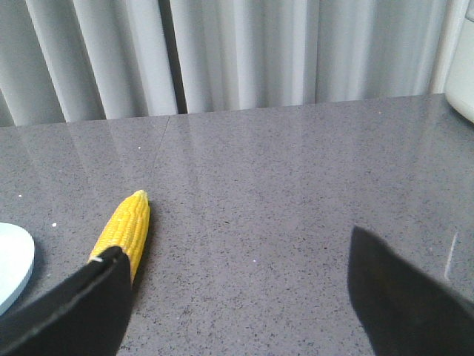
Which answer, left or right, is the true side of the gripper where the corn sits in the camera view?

Left.

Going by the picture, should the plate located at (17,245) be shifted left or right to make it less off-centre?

Right.

